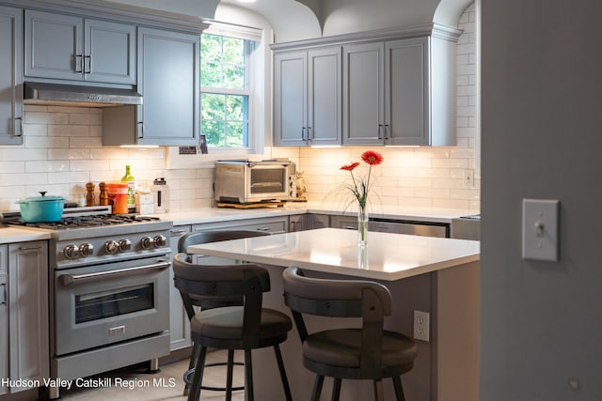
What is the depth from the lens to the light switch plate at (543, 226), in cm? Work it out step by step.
Edge pixels: (541, 199), (540, 261)
Actual size across the view ≈ 12.4 cm
Size in the image = √((541 - 540)² + (261 - 199)²) = 62 px
Focal length ≈ 750 px
Distance from the camera = focal length · actual size / size in the image = 750 · 12.4 / 62 = 150.0 cm
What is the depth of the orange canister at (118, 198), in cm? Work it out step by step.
Edge pixels: (117, 182), (117, 214)
Actual size across the view ≈ 22.3 cm
Size in the image = 214 - 182 = 32 px
Distance from the camera = focal length · actual size / size in the image = 750 · 22.3 / 32 = 522.7 cm
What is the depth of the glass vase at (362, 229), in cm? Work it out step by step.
Edge pixels: (361, 206), (361, 246)
Actual size across the view ≈ 19.0 cm
Size in the image = 246 - 206 = 40 px
Distance from the camera = focal length · actual size / size in the image = 750 · 19.0 / 40 = 356.2 cm
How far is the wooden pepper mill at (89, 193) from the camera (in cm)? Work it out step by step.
Edge pixels: (90, 181), (90, 206)
Actual size across the view ≈ 17.1 cm
Size in the image = 206 - 181 = 25 px
Distance from the camera = focal length · actual size / size in the image = 750 · 17.1 / 25 = 513.0 cm
